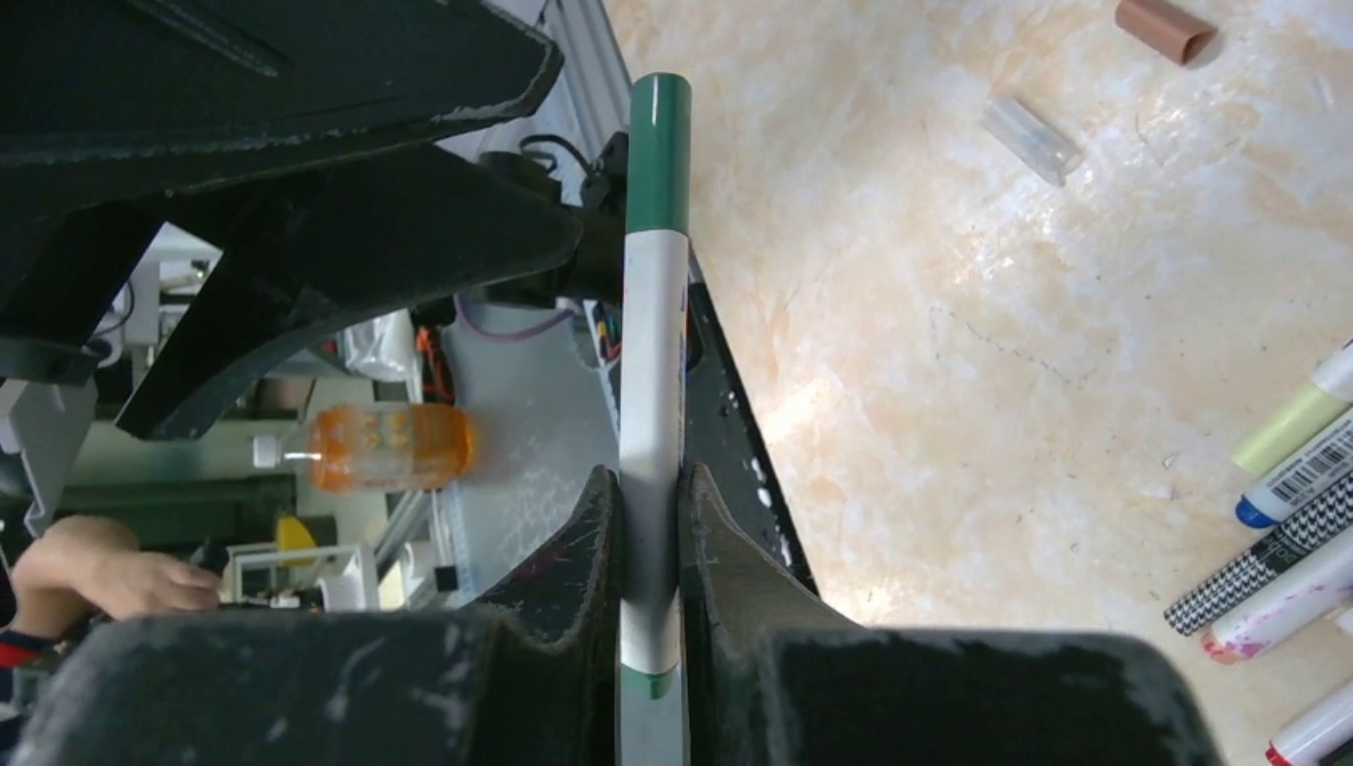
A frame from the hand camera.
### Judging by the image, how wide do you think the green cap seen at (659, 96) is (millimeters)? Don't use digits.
Eleven millimetres.

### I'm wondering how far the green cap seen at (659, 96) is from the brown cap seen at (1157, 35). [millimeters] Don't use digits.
Two hundred seven millimetres.

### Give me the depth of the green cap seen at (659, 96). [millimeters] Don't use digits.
One hundred thirty-one millimetres.

